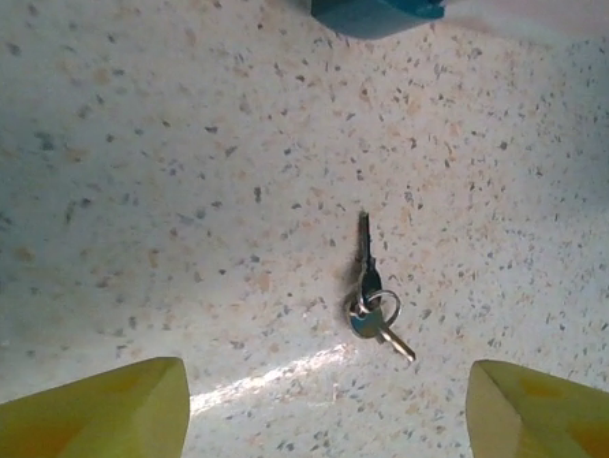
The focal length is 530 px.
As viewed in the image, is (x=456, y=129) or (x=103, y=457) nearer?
(x=103, y=457)

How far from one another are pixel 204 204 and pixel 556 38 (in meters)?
0.149

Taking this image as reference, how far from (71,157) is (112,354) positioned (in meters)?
0.048

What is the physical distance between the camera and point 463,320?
0.642ft

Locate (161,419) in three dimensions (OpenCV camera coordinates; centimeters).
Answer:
(-2.2, 2.9, 8.4)

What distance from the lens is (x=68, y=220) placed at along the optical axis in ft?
0.408

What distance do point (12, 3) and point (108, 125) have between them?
1.27 inches

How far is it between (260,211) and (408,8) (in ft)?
0.216

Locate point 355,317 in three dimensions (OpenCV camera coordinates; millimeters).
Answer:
(16, 27, 165)

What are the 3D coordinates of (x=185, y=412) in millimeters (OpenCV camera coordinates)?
(-21, 32, 97)

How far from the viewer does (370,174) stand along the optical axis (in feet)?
0.549

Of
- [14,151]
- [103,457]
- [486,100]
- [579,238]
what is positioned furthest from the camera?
[579,238]

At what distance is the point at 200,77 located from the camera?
0.136 m

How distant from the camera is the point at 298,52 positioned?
14.9 centimetres

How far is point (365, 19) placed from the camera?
130mm

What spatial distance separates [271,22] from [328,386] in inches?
4.30

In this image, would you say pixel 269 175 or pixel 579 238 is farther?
pixel 579 238

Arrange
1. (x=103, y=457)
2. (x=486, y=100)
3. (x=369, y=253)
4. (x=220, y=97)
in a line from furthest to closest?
1. (x=486, y=100)
2. (x=369, y=253)
3. (x=220, y=97)
4. (x=103, y=457)

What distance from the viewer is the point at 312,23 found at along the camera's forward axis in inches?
5.93

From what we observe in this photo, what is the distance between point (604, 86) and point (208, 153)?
0.616 ft

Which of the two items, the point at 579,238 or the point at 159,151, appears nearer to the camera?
the point at 159,151

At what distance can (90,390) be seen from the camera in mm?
80

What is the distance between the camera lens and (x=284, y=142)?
0.151 m
